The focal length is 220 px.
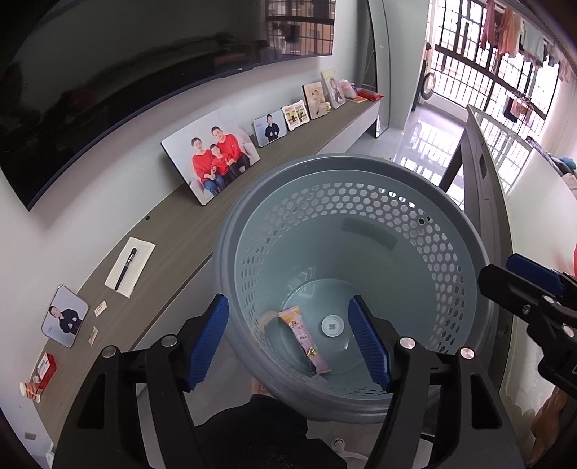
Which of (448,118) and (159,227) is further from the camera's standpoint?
(448,118)

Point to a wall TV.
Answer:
[126, 90]

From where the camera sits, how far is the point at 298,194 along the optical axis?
0.834 feet

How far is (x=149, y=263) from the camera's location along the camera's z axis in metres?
0.528

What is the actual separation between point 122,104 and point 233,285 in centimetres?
51.7

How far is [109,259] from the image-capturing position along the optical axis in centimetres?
52.9

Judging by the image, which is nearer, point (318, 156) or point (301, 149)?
point (318, 156)

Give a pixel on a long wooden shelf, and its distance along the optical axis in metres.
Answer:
(188,231), 0.592 metres

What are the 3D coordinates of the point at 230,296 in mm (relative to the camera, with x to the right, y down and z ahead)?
(-40, 38, 145)

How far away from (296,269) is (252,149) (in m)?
0.573

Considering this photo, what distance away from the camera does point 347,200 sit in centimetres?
28.2

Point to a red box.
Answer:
[45, 373]

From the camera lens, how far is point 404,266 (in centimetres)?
29.3

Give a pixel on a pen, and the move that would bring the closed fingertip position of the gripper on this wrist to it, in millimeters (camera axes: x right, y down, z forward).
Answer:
[124, 271], offset (-474, 52, 376)

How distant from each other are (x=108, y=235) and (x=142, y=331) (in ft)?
1.084

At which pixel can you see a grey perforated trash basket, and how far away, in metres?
(325, 162), 0.237 metres

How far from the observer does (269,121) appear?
2.667ft

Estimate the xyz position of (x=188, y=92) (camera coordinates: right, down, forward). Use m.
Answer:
(-0.317, -0.471, 0.531)

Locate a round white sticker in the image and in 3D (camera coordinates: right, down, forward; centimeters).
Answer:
(332, 325), at (7.8, 15.1, 37.1)

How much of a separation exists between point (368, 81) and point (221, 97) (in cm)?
148.7

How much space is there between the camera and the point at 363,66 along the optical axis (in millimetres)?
1404

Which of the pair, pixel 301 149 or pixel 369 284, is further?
pixel 301 149

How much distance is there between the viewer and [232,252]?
0.571 feet
